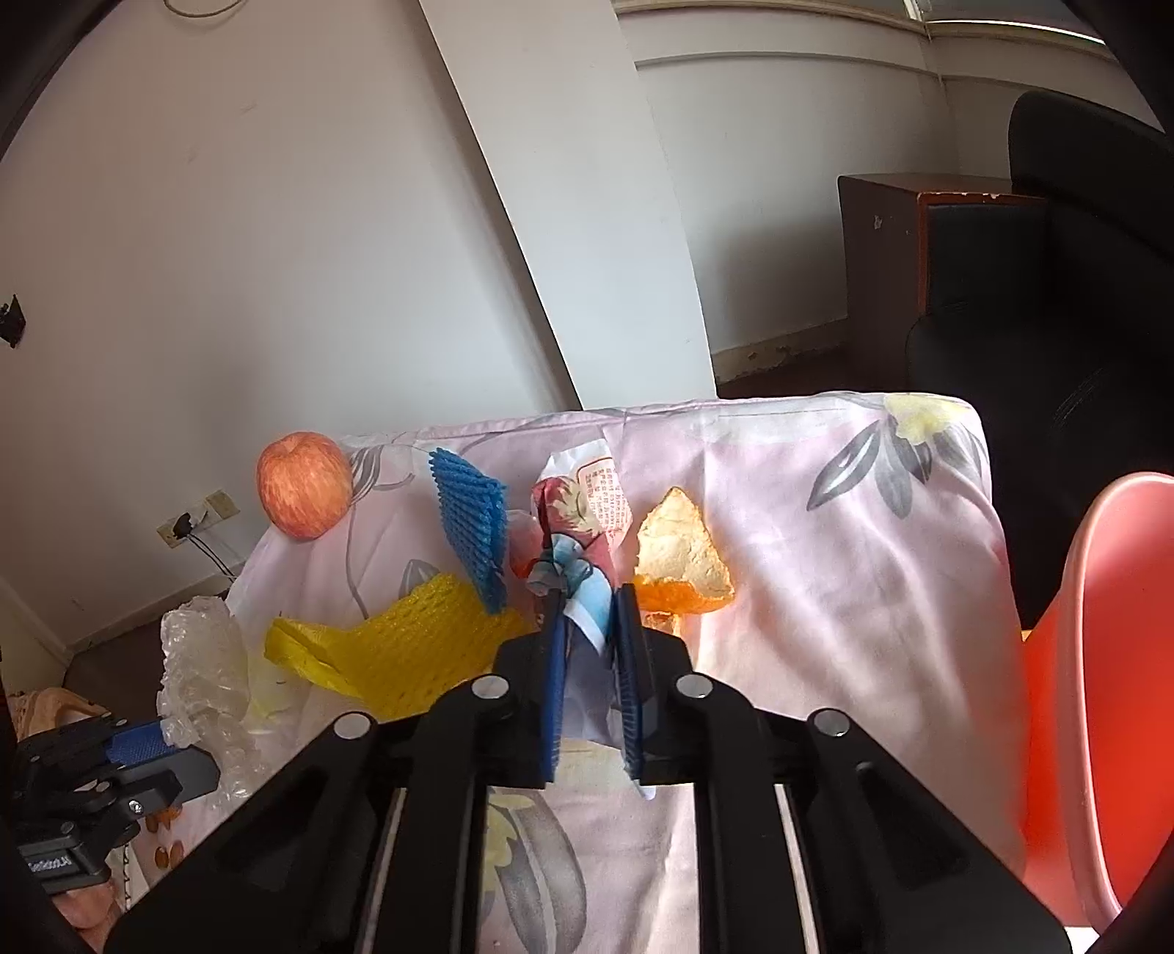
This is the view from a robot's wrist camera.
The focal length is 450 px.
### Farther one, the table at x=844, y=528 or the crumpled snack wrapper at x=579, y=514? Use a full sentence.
Of the table at x=844, y=528 and the crumpled snack wrapper at x=579, y=514, the more distant from the viewpoint is the table.

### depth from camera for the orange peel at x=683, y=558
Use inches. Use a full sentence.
Looking through the camera, the orange peel at x=683, y=558 is about 7.8 inches away.

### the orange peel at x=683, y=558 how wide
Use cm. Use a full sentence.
The real-world width of the orange peel at x=683, y=558 is close to 3.8 centimeters.

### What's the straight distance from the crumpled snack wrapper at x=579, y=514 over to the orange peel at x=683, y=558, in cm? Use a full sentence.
Taking depth into account, the crumpled snack wrapper at x=579, y=514 and the orange peel at x=683, y=558 are 7.5 centimeters apart.

